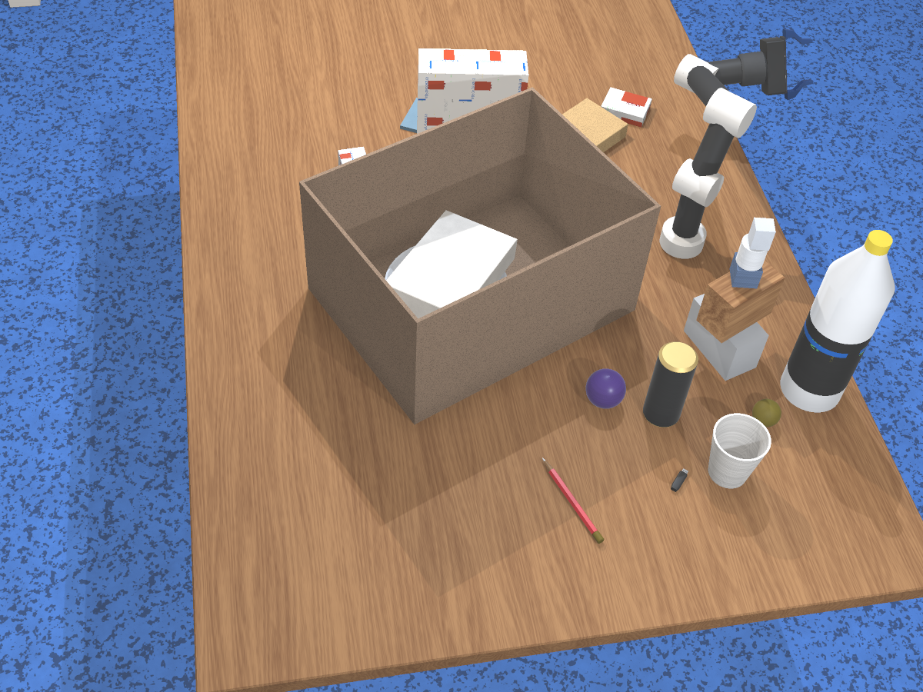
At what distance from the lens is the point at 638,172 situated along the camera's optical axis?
6.415 ft

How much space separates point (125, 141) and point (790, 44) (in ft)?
6.409

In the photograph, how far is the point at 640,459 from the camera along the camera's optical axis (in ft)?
5.205

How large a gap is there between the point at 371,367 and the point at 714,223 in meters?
0.633

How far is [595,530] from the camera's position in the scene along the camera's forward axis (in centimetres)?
150.1

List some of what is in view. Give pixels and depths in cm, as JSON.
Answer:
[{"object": "ball", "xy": [767, 412], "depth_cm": 160.3}]

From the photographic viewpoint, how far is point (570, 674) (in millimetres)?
2172

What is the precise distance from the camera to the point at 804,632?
2249 mm

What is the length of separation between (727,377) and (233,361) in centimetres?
71.6

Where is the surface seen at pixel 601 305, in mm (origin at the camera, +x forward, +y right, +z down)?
(1685, 204, -59)

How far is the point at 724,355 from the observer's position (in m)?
1.657

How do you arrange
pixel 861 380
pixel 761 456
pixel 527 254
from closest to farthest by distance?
1. pixel 761 456
2. pixel 527 254
3. pixel 861 380

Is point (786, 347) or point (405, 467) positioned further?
point (786, 347)

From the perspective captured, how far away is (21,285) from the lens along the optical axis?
106.93 inches

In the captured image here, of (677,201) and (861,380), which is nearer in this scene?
(677,201)

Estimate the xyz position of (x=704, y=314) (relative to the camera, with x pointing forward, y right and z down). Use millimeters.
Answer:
(1630, 344, -45)

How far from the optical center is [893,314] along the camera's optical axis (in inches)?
109.67

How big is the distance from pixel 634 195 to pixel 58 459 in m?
1.422
